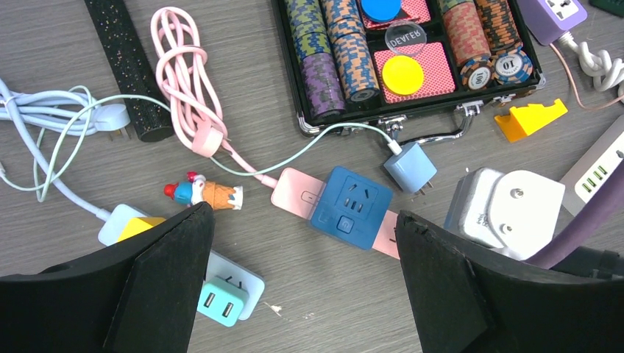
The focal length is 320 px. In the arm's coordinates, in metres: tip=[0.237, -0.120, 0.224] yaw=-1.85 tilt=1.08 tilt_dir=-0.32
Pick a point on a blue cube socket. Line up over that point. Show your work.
Blue cube socket: pixel (354, 200)
Spot straight below the gripper: (293, 232)
Offset right in the image ≈ 0.052 m
Offset up in the image ≈ 0.025 m
Image right, in the arm's axes = (cos(yaw), sin(yaw)) = (cos(-1.85), sin(-1.85)) = (-0.276, -0.961)
Image up, in the arm's axes = (-sin(yaw), cos(yaw)) = (0.961, -0.276)
Move = offset right × image right + offset up × image up = 0.052 × (-0.276, -0.961) + 0.025 × (0.961, -0.276) = (0.010, -0.057) m
Goal = tip + move = (0.237, -0.120) + (0.010, -0.057) = (0.247, -0.177) m
Length of the move = √(0.010² + (-0.057)²) = 0.058 m
Already lined up (within 0.02 m)? 0.058 ≥ 0.02, so no
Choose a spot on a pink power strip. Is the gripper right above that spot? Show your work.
Pink power strip: pixel (297, 190)
Spot straight below the gripper: (293, 232)
Offset right in the image ≈ 0.004 m
Offset up in the image ≈ 0.044 m
Image right, in the arm's axes = (cos(yaw), sin(yaw)) = (cos(-1.85), sin(-1.85)) = (-0.276, -0.961)
Image up, in the arm's axes = (-sin(yaw), cos(yaw)) = (0.961, -0.276)
Move = offset right × image right + offset up × image up = 0.004 × (-0.276, -0.961) + 0.044 × (0.961, -0.276) = (0.041, -0.016) m
Goal = tip + move = (0.237, -0.120) + (0.041, -0.016) = (0.278, -0.136) m
Length of the move = √(0.041² + (-0.016)²) = 0.044 m
Lined up (within 0.02 m)? 0.044 ≥ 0.02, so no
